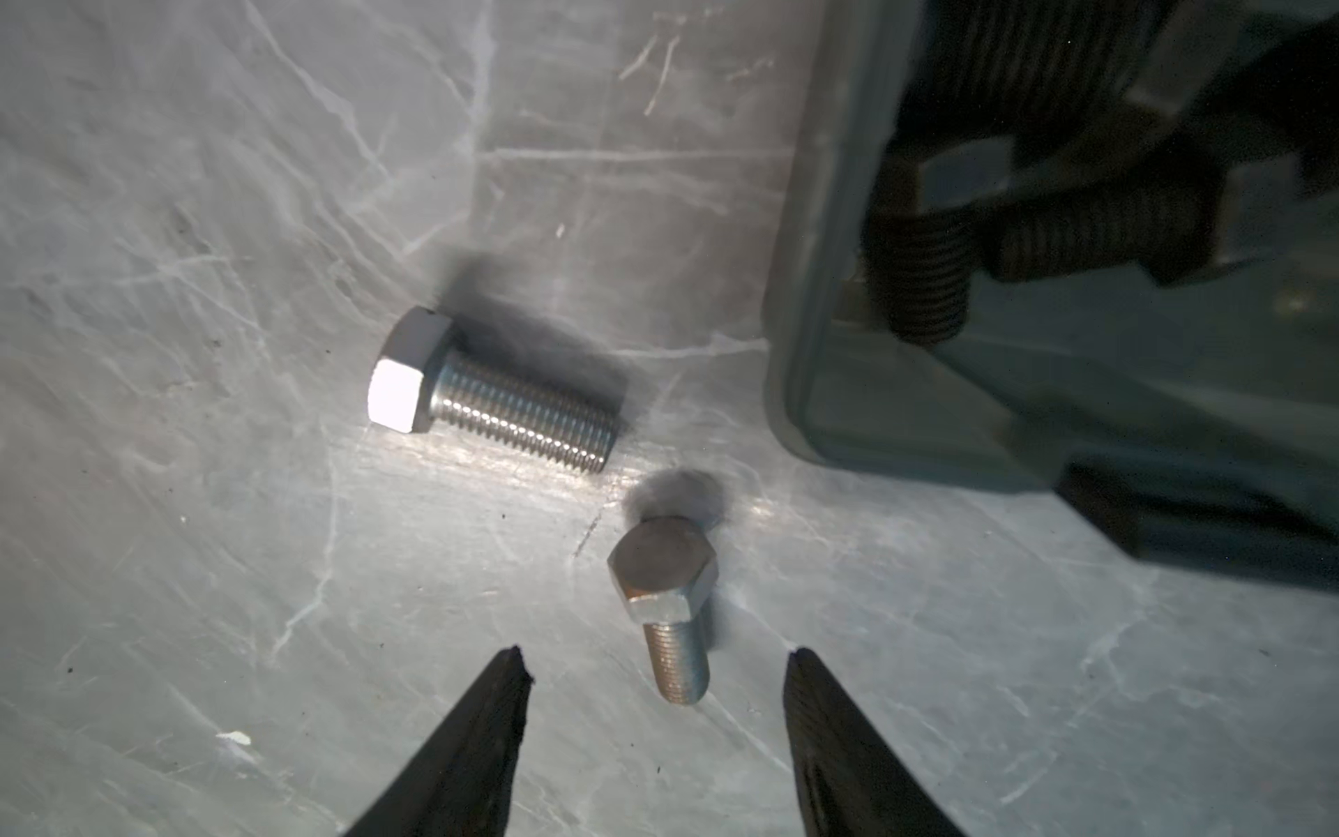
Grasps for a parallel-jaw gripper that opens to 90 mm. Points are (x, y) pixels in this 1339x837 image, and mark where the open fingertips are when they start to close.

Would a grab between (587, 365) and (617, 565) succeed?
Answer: No

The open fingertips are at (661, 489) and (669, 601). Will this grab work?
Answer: Yes

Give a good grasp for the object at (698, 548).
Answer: [[581, 570], [764, 536]]

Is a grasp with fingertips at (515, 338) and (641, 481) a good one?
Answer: No

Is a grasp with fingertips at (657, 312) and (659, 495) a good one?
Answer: No

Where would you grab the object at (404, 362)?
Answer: [[477, 466], [551, 324]]

